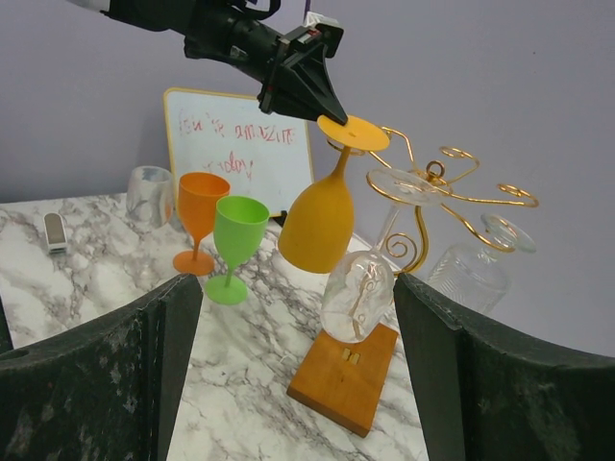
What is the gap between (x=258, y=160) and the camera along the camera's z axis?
2.847 feet

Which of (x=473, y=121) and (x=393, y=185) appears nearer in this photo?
(x=393, y=185)

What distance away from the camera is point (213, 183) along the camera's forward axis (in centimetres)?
64.5

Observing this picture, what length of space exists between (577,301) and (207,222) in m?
0.643

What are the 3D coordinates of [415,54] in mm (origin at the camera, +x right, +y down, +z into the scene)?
(214, -365, 761)

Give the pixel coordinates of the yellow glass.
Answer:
(319, 219)

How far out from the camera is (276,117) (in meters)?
0.902

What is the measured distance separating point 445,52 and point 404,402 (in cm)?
63.3

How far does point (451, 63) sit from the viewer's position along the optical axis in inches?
28.06

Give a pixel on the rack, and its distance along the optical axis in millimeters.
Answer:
[422,230], 456 millimeters

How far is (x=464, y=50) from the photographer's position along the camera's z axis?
690 millimetres

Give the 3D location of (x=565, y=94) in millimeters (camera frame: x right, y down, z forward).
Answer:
(406, -221, 592)

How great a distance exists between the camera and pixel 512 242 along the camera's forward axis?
338 millimetres

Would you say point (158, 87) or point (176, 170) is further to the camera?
point (158, 87)

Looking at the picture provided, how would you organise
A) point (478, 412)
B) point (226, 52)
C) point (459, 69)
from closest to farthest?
point (478, 412), point (226, 52), point (459, 69)

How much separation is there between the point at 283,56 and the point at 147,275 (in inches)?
17.36

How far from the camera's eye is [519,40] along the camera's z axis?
0.623 meters

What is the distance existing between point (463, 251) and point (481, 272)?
2.7 centimetres

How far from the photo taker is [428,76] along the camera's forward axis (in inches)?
29.59
